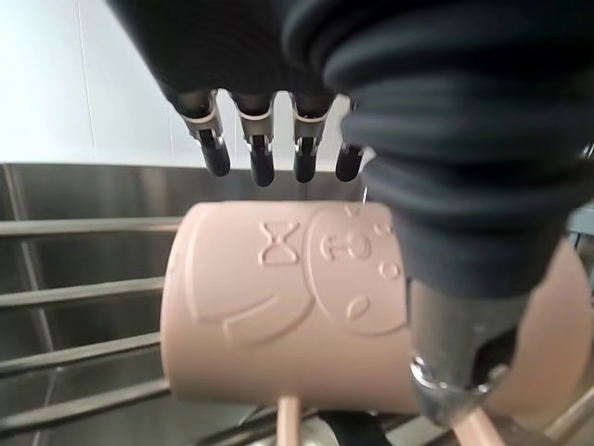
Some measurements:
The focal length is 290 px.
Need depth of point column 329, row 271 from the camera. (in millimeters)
It's roughly 84 mm from the lens.

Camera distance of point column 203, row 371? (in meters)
Close to 0.081 m.

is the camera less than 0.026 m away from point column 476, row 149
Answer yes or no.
no

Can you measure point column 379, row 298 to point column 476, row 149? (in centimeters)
About 4.7 cm.

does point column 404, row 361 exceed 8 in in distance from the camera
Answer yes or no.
no

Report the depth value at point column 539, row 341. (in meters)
Point column 539, row 341 sits about 0.079 m away.

